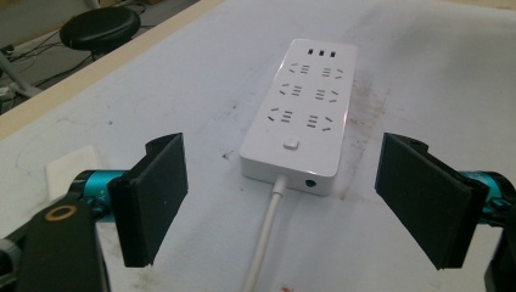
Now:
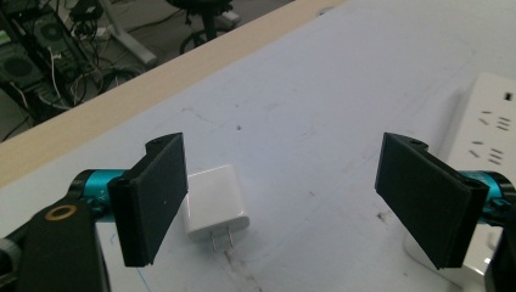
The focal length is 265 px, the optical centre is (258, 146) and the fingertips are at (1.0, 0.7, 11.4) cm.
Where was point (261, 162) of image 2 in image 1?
[128, 143]
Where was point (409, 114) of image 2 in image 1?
[251, 82]
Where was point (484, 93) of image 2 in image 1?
[295, 51]
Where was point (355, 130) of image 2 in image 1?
[208, 102]
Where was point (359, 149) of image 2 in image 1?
[211, 114]
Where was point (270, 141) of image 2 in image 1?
[137, 126]
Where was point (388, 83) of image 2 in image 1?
[237, 63]
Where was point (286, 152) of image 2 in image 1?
[151, 131]
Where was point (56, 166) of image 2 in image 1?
out of view
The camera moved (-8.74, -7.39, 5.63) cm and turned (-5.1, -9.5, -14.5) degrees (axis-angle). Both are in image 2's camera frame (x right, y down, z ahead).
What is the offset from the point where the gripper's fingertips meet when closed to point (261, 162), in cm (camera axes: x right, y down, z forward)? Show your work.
Match in image 1: (128, 143)
Lens distortion: small
Corrected for the turn = (128, 143) rotated by (5.1, 9.5, 14.5) degrees = (185, 95)
Disparity in x = 185 - 261 = -76 px
Pixels from centre = 185 - 258 = -73 px
Depth = (focal length * move right - pixels from centre * move ahead) / disparity = (265 * (-8.74) - (-73) * 5.63) / (-76) = (-2316.1 - (-410.99)) / (-76) = -1905.11 / (-76) = 25.1 cm
Right of the camera = (x - centre x) * depth / focal length = (261 - 258) * 25.1 / 265 = 0.3 cm
Down from the camera = (y - centre y) * depth / focal length = (162 - 146) * 25.1 / 265 = 1.5 cm
Offset = (right, down, depth) - fingertips = (0.3, 1.5, 25.1) - (1.0, 0.7, 11.4) = (-0.7, 0.8, 13.7) cm
If I closed now, would that point be between the fingertips? no
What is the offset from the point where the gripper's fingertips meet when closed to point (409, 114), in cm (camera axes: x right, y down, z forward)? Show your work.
Match in image 1: (251, 82)
Lens distortion: small
Corrected for the turn = (251, 82) rotated by (5.1, 9.5, 14.5) degrees = (315, 61)
Disparity in x = 315 - 409 = -94 px
Pixels from centre = 315 - 258 = 57 px
Depth = (focal length * move right - pixels from centre * move ahead) / disparity = (265 * (-8.74) - 57 * 5.63) / (-94) = (-2316.1 - 320.91) / (-94) = -2637.01 / (-94) = 28.1 cm
Right of the camera ≈ 16.2 cm
Down from the camera ≈ -3.3 cm
Offset = (right, down, depth) - fingertips = (16.2, -3.3, 28.1) - (1.0, 0.7, 11.4) = (15.2, -4.0, 16.7) cm
If I closed now, would that point be between the fingertips? no
